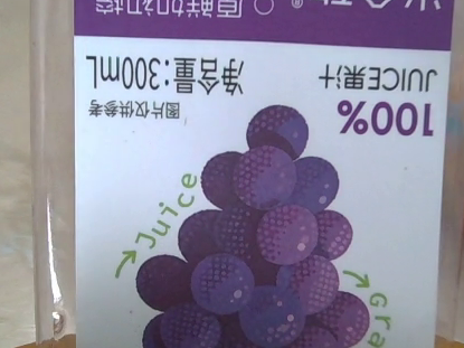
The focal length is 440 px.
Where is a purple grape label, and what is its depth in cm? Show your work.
Pixel: (256, 152)
Opposite edges: (76, 198), (441, 198)
Span in the image = 441 − 76 = 365 px
True span ≈ 5.1 cm
Distance from the camera = focal length × true span / span in the image = 440 × 5.1 / 365 = 6.1 cm
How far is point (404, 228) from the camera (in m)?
0.062
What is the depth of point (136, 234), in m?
0.061
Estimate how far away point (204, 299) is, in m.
0.062
